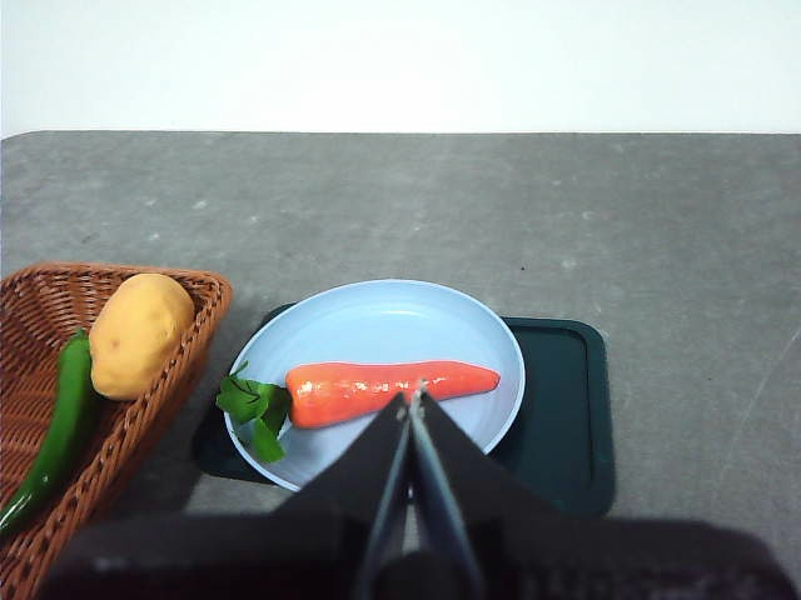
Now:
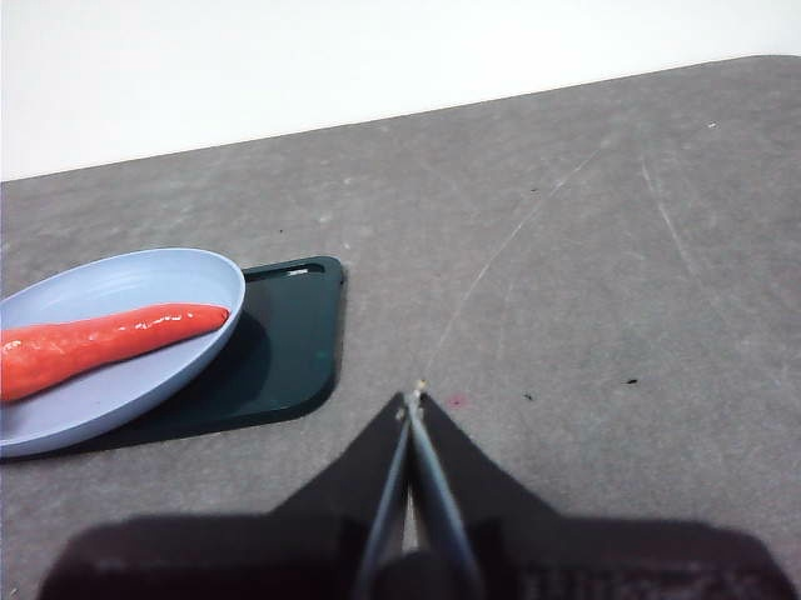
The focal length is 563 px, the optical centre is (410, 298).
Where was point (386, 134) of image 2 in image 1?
[621, 157]
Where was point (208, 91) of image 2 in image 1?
[443, 79]
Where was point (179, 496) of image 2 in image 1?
hidden
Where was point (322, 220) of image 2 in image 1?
[565, 265]
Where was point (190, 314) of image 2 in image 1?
[470, 377]
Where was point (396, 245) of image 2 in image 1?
[654, 322]
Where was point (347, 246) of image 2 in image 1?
[599, 310]
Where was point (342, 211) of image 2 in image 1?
[586, 259]
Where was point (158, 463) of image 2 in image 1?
hidden
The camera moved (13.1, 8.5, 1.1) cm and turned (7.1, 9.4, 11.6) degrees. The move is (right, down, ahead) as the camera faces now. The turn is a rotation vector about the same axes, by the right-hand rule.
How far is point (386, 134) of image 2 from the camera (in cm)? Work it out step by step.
Same point in image 1: (621, 157)
Lens distortion: small
Without the rotation = (621, 157) rotated by (-7.1, -9.4, -11.6) degrees = (494, 206)
Parallax in x = 494 - 386 = 108 px
Pixels from centre = 494 - 410 = 84 px
Depth = (focal length × move right - pixels from centre × move ahead) / parallax = (563 × 13.1 - 84 × 1.1) / 108 = (7375.3 - 92.4) / 108 = 7282.9 / 108 = 67.4 cm
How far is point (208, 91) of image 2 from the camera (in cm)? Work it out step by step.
Same point in image 1: (443, 79)
Lens distortion: small
Without the rotation = (443, 79) rotated by (-7.1, -9.4, -11.6) degrees = (315, 161)
Parallax in x = 315 - 208 = 107 px
Pixels from centre = 315 - 410 = -95 px
Depth = (focal length × move right - pixels from centre × move ahead) / parallax = (563 × 13.1 - (-95) × 1.1) / 107 = (7375.3 - (-104.5)) / 107 = 7479.8 / 107 = 69.9 cm
